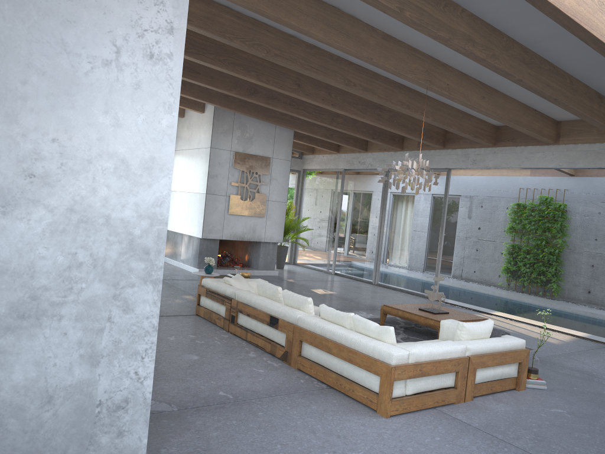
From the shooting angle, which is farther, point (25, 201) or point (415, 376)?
point (415, 376)

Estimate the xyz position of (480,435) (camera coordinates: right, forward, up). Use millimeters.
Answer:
(1369, 4041, -1606)

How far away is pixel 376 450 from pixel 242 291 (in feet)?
10.2

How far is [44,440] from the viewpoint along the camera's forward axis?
188 centimetres

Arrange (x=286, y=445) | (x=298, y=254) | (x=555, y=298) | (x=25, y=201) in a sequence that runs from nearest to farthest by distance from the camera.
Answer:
(x=25, y=201) < (x=286, y=445) < (x=555, y=298) < (x=298, y=254)

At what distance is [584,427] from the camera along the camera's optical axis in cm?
444

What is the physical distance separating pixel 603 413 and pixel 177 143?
10.2 meters

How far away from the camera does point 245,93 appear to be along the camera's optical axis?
9322 mm

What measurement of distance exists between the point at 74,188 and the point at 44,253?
246mm

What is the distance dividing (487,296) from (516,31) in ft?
27.3

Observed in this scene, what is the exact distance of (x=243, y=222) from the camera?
37.9 feet

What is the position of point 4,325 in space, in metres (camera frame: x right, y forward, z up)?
(-1.01, 1.77, -0.33)

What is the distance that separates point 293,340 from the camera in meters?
5.29

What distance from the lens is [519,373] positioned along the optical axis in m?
5.26

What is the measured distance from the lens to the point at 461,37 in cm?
548

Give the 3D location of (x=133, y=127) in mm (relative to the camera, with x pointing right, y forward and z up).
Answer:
(-633, 1967, 372)

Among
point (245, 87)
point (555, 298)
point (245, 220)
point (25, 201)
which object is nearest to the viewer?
point (25, 201)

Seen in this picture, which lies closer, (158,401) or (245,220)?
(158,401)

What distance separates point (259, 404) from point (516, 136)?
7379mm

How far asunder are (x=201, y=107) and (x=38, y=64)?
9797mm

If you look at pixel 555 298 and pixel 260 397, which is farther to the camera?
pixel 555 298

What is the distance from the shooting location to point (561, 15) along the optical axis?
4.48 metres

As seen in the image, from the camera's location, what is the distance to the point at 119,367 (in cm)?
201
